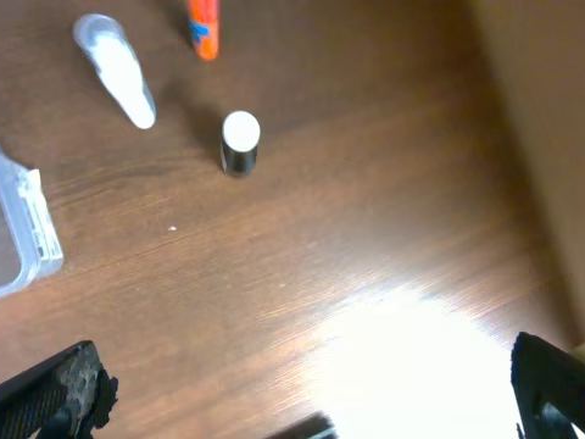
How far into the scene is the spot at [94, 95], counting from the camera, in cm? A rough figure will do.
42 cm
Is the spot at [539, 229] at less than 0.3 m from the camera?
no
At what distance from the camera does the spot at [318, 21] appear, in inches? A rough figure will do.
19 in
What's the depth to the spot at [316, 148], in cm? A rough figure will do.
46 cm
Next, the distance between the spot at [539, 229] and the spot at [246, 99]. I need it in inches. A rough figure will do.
16 in
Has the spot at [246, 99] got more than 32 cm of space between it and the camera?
yes
